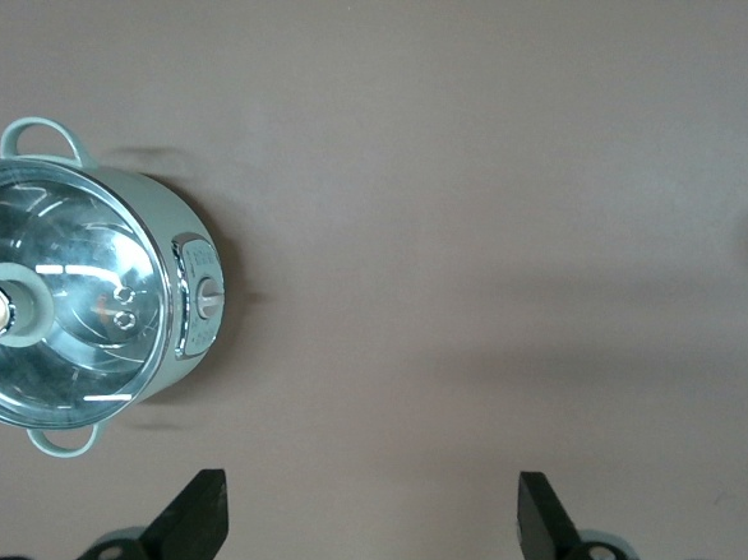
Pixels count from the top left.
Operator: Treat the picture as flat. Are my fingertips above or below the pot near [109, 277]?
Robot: below
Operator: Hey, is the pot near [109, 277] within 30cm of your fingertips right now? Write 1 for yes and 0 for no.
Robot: 0
